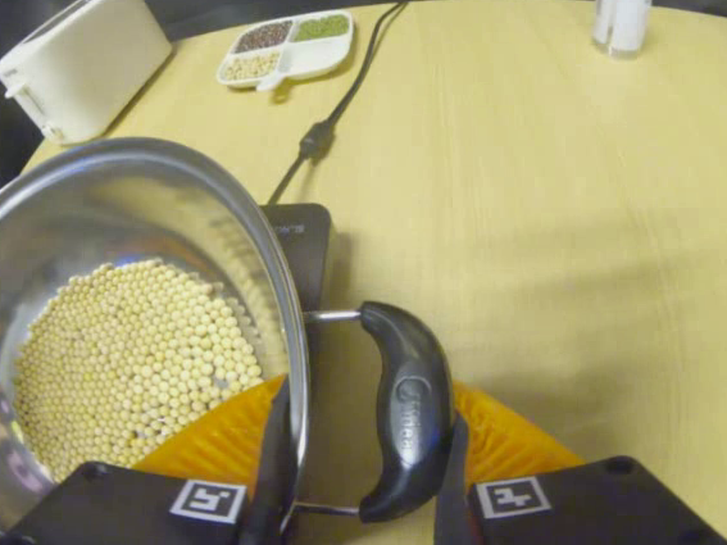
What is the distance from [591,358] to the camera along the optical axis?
22.2 cm

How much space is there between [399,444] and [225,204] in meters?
0.126

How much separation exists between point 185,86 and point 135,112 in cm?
7.4

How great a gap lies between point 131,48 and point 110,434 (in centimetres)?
48.0

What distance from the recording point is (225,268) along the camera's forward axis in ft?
0.699

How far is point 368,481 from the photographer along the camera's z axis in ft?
0.669

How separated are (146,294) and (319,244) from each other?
114 mm

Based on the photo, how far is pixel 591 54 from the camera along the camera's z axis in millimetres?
344

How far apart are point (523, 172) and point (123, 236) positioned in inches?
11.48

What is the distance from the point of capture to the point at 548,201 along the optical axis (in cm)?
27.8

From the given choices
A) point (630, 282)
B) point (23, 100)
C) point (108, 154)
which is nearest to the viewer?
point (108, 154)

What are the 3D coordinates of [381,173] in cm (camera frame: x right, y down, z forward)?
(1.5, -8.8, 31.8)

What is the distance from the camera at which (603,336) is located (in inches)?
8.90

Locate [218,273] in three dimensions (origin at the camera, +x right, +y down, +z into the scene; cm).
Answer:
(-8.0, 0.3, 22.0)

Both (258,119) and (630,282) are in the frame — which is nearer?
(630,282)

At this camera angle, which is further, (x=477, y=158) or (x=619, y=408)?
(x=477, y=158)

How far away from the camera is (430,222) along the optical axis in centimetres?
28.9

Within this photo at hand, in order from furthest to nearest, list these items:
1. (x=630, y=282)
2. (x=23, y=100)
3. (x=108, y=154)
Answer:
1. (x=23, y=100)
2. (x=630, y=282)
3. (x=108, y=154)

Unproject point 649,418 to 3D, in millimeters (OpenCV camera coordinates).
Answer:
(172, 110, 193)

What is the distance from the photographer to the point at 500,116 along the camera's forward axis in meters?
0.324

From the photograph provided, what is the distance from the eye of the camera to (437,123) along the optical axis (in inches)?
13.09

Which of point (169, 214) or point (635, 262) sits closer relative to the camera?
point (169, 214)

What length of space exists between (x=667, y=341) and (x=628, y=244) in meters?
0.084
